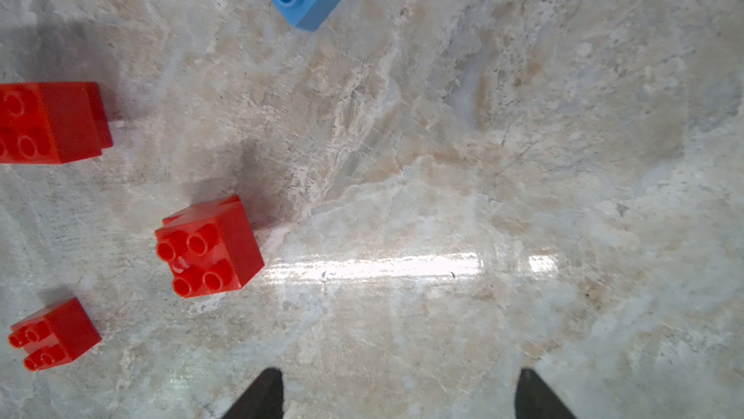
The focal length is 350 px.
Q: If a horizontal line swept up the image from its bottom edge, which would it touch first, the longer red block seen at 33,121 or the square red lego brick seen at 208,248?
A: the square red lego brick
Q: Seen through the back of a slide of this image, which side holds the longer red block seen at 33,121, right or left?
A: right
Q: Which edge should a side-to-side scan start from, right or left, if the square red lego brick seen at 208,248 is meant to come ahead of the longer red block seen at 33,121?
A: right
